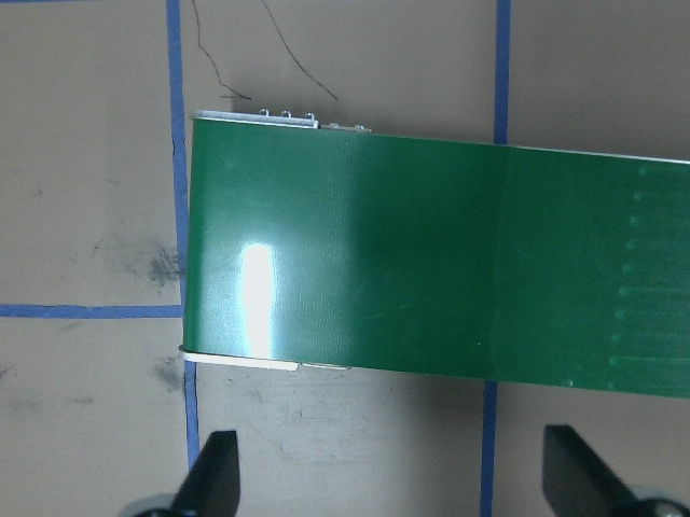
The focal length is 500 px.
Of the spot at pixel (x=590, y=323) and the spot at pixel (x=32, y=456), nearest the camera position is the spot at pixel (x=590, y=323).
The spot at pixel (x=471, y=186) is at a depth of 31.5 cm.
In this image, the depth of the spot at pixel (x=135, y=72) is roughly 37.8 cm.
